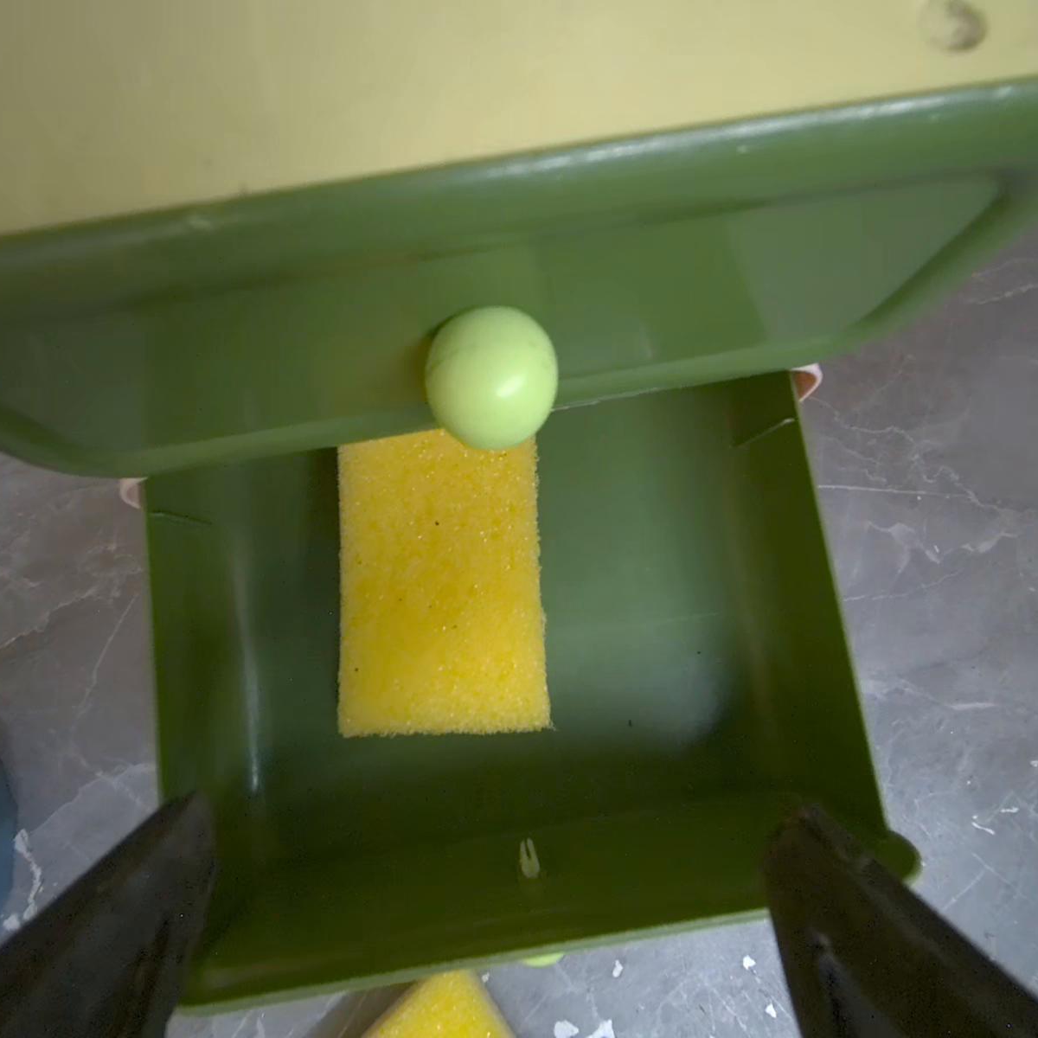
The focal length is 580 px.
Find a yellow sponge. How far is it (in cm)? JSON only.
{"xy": [441, 578], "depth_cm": 19.0}
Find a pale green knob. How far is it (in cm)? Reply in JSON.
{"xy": [493, 365], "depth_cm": 9.3}
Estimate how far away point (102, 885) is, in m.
0.072
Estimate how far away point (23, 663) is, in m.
0.280
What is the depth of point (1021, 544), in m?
0.289
